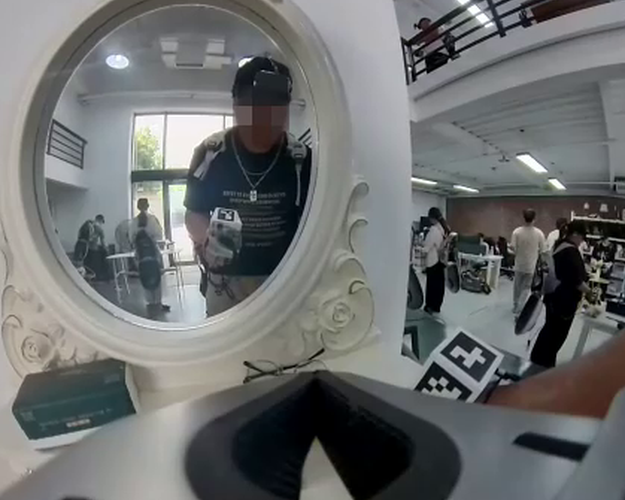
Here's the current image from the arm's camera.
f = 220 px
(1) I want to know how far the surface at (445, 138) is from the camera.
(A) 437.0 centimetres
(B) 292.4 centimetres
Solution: B
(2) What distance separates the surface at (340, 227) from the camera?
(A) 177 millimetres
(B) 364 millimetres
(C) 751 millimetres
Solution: B
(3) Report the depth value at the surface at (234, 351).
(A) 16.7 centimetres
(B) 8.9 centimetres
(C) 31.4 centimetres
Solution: C
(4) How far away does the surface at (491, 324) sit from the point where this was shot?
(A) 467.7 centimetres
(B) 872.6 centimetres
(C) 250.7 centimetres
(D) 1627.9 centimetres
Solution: C
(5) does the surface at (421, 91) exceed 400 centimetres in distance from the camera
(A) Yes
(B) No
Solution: B
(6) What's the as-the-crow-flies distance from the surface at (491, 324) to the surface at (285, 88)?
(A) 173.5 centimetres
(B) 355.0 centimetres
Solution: B
